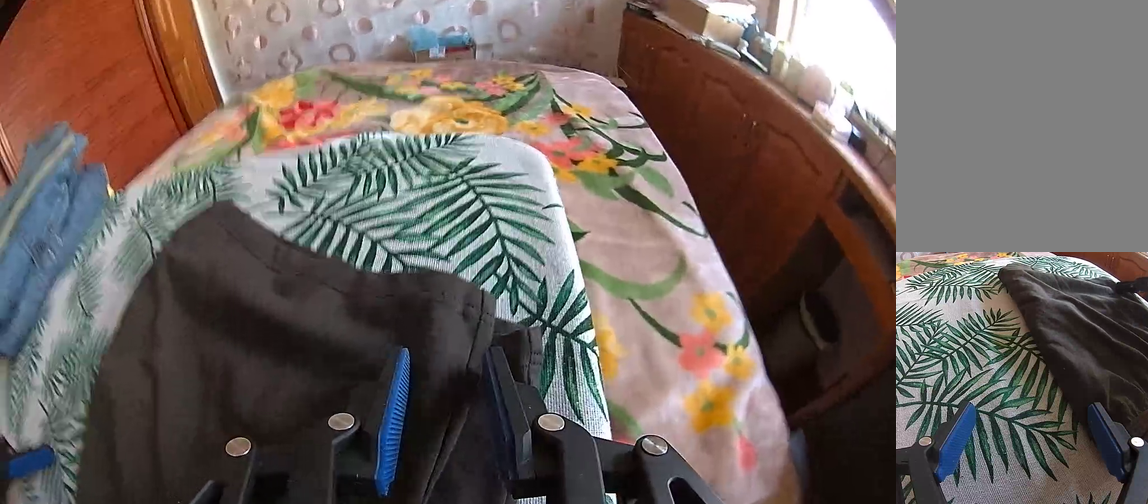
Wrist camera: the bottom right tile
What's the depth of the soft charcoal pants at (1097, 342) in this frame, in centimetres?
I'd say 17 cm.
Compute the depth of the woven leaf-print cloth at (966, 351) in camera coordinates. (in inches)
6 in, roughly.
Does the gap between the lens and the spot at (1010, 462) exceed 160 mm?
no
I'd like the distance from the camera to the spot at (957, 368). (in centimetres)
Depth: 15 cm.
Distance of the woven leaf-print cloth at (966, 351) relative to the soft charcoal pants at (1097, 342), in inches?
My estimate is 5 in.
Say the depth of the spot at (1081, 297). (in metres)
0.22 m or so.
